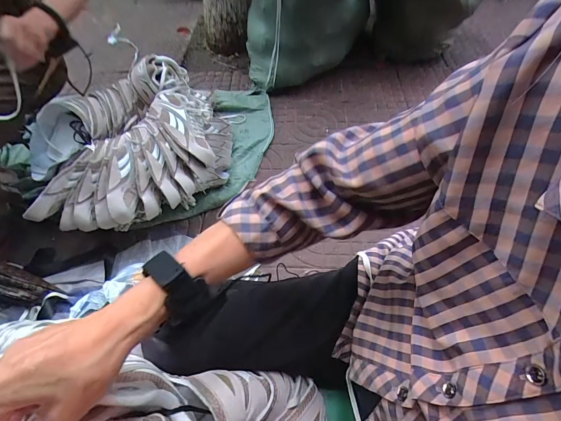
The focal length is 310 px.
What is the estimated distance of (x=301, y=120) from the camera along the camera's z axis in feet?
3.936

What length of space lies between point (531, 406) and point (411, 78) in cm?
137.2

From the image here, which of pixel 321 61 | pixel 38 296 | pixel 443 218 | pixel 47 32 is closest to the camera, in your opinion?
pixel 443 218

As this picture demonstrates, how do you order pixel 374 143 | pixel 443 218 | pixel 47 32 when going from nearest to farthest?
pixel 443 218 → pixel 374 143 → pixel 47 32

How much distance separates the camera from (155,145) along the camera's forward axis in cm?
77.3

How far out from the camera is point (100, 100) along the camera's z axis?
82.1cm

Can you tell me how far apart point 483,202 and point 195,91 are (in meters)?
1.037

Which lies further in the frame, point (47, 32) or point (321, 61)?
point (321, 61)

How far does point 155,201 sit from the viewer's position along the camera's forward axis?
30.85 inches

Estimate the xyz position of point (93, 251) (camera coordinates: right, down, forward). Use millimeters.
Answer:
(-560, 122, 930)

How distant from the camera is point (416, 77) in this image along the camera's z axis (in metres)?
1.358

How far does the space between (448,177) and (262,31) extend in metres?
1.336

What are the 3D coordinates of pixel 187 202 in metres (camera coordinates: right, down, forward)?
(-0.286, -0.024, 0.960)

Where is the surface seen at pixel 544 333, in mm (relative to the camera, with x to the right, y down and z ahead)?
(164, 76, 193)

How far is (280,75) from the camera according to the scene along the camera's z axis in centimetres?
122.6

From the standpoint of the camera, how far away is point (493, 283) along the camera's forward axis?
216 mm

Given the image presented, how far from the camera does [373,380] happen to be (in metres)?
0.313

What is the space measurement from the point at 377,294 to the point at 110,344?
0.278 m

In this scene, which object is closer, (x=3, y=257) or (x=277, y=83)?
(x=3, y=257)

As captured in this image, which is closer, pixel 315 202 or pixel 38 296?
pixel 315 202

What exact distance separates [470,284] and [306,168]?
0.156 meters

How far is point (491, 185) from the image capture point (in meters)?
0.194

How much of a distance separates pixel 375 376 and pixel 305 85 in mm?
1200
